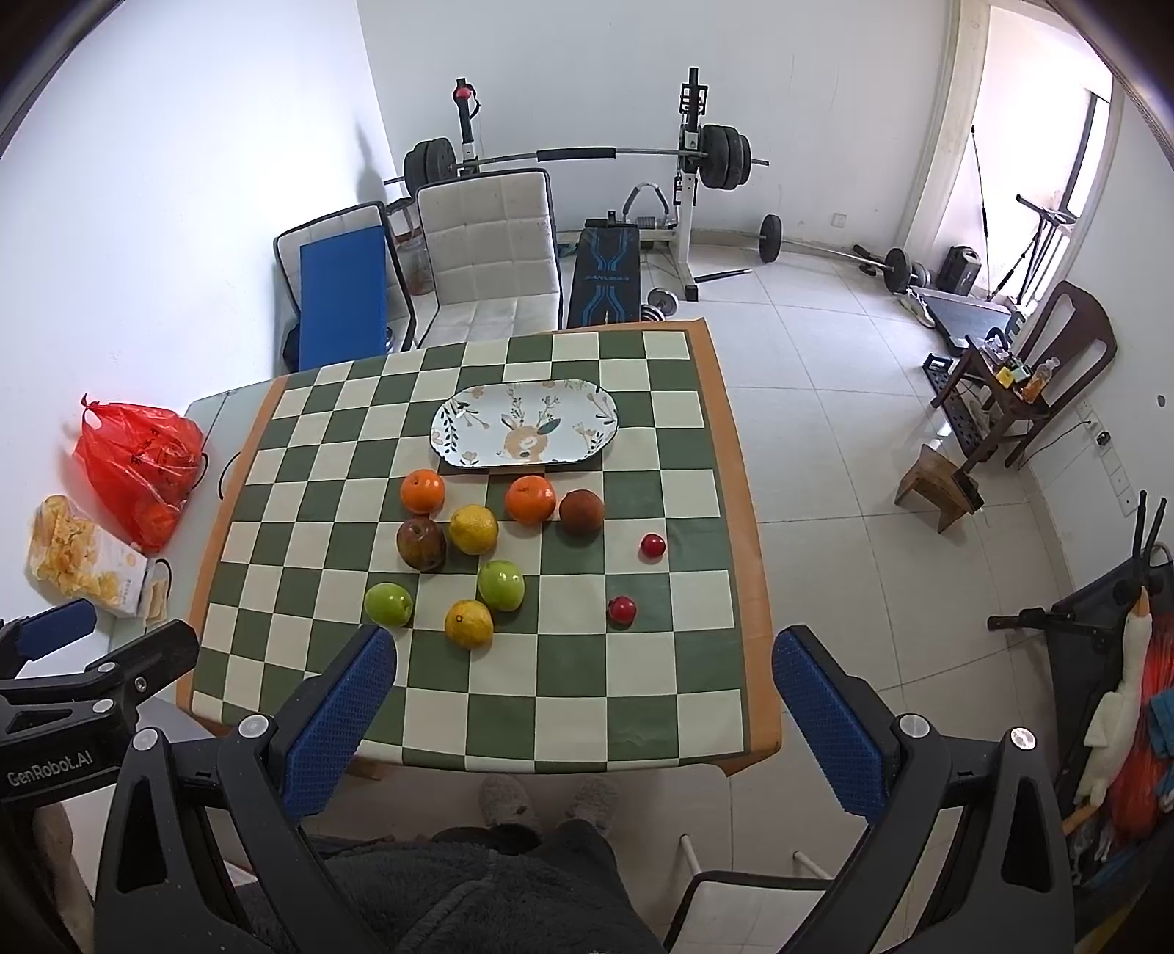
> Compared with the oval white plate at (519, 422), is the green fruit at (499, 581) the object that calls for a wider grip from the robot hand?
no
> Held at the same distance in front of a wrist camera, which would block more of the view, the oval white plate at (519, 422) or the green fruit at (499, 581)?
the oval white plate
